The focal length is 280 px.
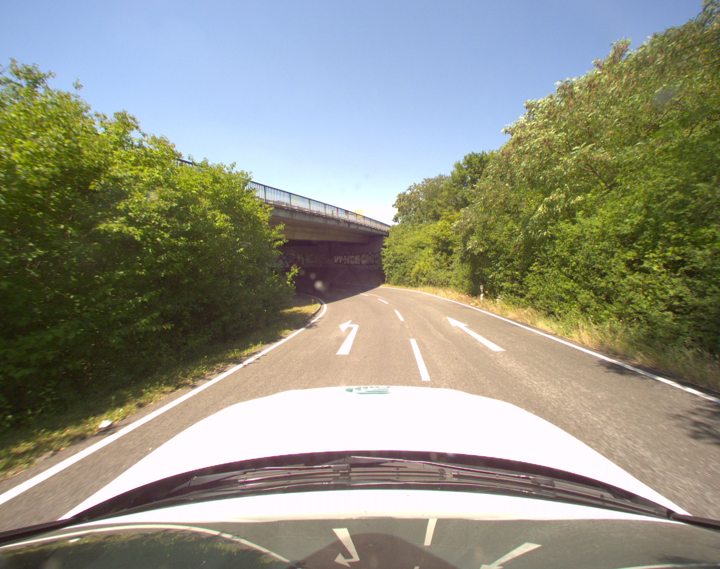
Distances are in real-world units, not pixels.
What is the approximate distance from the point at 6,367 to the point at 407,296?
61.1 ft

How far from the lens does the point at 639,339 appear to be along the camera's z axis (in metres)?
5.32

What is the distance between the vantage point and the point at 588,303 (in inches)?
278

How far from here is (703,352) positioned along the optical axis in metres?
4.66

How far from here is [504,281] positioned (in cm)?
1226

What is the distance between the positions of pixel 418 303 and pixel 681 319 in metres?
11.0

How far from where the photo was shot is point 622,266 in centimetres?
613

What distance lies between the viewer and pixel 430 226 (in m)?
31.8

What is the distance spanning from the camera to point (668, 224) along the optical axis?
523 cm

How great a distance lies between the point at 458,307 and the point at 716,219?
29.2ft

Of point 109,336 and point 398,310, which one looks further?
point 398,310

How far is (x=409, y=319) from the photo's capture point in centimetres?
1056

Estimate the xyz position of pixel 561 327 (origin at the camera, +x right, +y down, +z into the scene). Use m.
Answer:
(5.15, 1.09, 7.08)

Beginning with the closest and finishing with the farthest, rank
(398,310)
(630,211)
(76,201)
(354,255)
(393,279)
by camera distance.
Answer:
(76,201)
(630,211)
(398,310)
(393,279)
(354,255)

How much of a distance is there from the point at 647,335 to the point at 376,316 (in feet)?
26.3

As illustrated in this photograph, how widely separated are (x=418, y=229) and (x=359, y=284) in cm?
1092

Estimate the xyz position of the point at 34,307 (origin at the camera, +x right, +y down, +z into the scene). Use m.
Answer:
(-4.20, 0.29, 3.69)

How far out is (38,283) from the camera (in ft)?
13.3

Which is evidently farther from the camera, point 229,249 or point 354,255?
point 354,255

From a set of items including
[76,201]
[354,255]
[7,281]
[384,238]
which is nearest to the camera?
[7,281]

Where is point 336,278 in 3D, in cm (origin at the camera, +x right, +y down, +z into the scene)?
(-333, -88, 3985)

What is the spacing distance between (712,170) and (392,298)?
1476 cm
